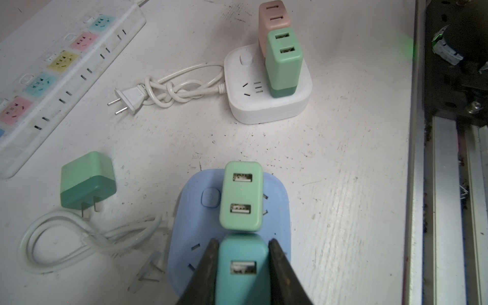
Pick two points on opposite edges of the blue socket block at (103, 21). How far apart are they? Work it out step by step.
Real size ~ 3.4 cm
Opposite edges: (95, 30), (109, 16)
Apparent size = sqrt((109 - 95)**2 + (30 - 16)**2) = 20 px
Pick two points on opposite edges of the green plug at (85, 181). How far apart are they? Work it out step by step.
Real size ~ 4.9 cm
Opposite edges: (75, 160), (96, 202)
Apparent size = sqrt((96 - 75)**2 + (202 - 160)**2) = 47 px
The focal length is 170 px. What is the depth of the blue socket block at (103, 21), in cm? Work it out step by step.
Distance from the camera = focal length * real size / apparent size = 170 * 3.4 / 20 = 28.9 cm
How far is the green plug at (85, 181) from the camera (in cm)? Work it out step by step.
Distance from the camera = focal length * real size / apparent size = 170 * 4.9 / 47 = 17.7 cm
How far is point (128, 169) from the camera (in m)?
0.20
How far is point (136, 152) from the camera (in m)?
0.21
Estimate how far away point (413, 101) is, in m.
0.20
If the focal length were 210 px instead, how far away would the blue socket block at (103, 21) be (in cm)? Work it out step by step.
Distance from the camera = focal length * real size / apparent size = 210 * 3.4 / 20 = 35.7 cm
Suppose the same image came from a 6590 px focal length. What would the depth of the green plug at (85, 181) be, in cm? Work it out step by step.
Distance from the camera = focal length * real size / apparent size = 6590 * 4.9 / 47 = 687.0 cm
